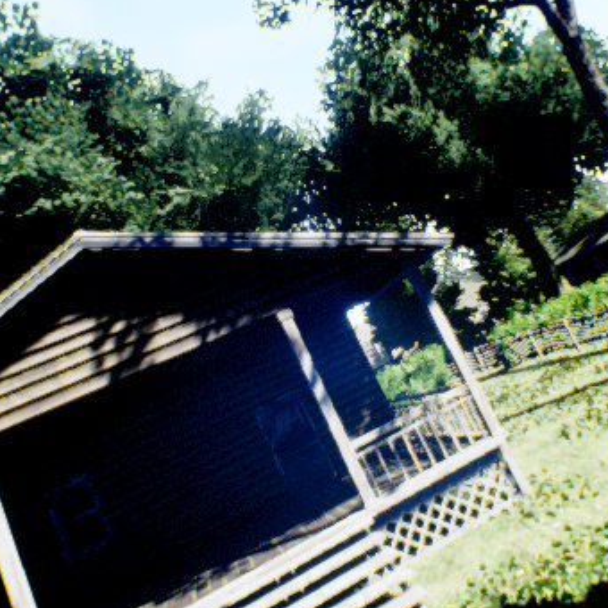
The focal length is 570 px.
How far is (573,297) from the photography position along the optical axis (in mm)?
27484

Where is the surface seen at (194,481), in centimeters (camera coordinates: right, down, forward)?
(-255, 409, 1353)

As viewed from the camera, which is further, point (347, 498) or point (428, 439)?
point (428, 439)

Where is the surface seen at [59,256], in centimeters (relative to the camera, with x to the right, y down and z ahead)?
(-369, -73, 868)

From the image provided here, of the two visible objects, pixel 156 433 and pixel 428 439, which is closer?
pixel 428 439

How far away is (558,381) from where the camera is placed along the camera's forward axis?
58.1ft

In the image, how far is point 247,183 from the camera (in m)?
26.9

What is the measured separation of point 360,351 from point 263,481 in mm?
3990

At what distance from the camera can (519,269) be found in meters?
60.9

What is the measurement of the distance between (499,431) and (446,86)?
31762 mm

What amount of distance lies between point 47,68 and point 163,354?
1087 inches

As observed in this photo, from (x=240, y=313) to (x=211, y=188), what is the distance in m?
19.5

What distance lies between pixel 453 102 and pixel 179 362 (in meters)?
34.5

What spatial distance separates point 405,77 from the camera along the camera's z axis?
122ft

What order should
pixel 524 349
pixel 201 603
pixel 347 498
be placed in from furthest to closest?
pixel 524 349 > pixel 347 498 > pixel 201 603

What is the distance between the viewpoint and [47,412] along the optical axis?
8778mm

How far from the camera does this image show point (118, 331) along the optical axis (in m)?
9.10

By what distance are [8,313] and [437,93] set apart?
37.3m

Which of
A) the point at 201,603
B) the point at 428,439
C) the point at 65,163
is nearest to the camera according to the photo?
the point at 201,603

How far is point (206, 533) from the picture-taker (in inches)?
525

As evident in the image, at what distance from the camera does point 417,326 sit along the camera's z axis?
66480 millimetres

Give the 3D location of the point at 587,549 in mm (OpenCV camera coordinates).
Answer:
(3402, 2938, 6991)

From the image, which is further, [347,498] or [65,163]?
[65,163]
